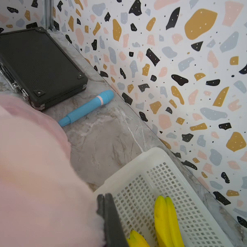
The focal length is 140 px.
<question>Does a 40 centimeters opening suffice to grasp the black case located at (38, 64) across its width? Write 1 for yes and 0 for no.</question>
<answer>1</answer>
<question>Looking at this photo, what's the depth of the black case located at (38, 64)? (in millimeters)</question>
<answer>459 millimeters, roughly.</answer>
